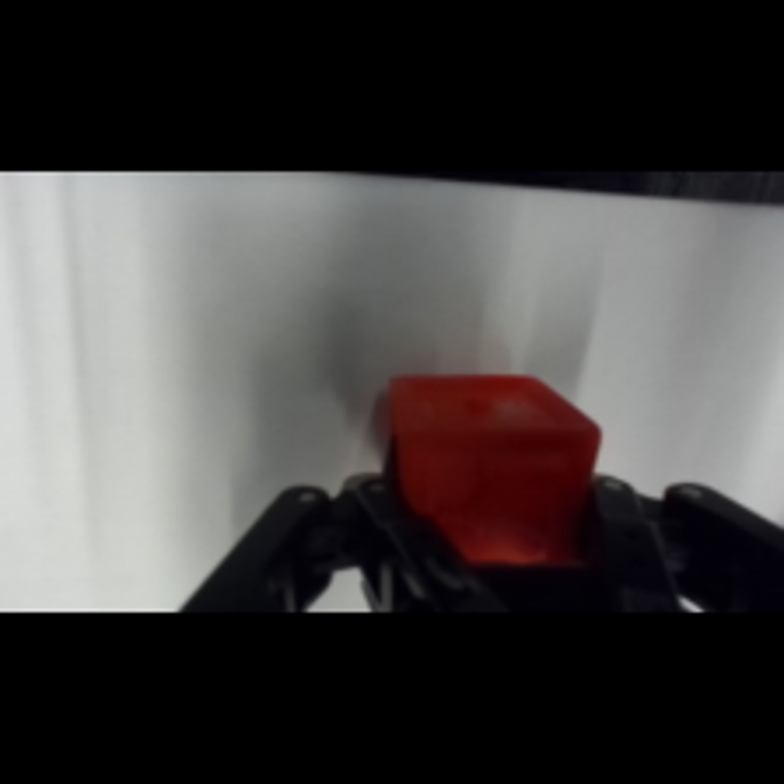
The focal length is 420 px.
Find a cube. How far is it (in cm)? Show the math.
Pixel: (491, 463)
Edges: (397, 470), (593, 470)
Apparent size = 593 − 397 = 196 px
Physical size ≈ 5.3 cm
Distance = focal length × physical size ÷ apparent size = 420 × 5.3 ÷ 196 = 11.4 cm
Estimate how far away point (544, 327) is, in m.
0.175
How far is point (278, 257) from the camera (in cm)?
16.0
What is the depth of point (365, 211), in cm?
15.8
